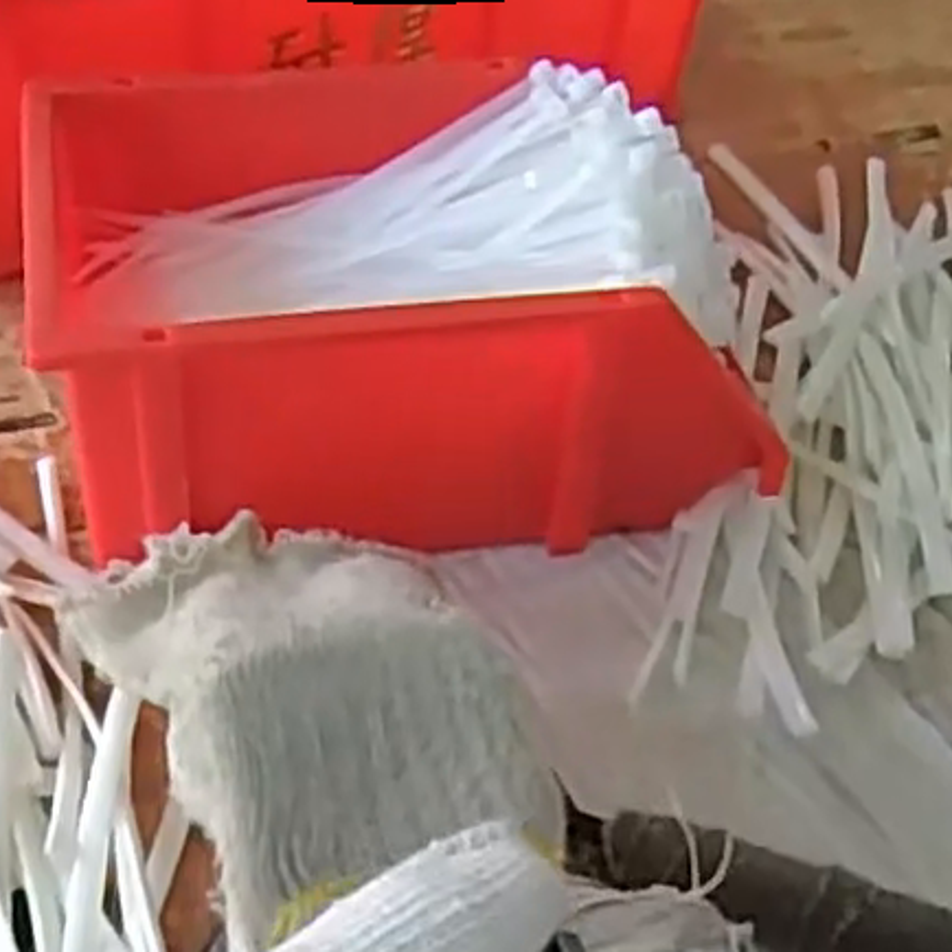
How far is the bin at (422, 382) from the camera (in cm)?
49.6
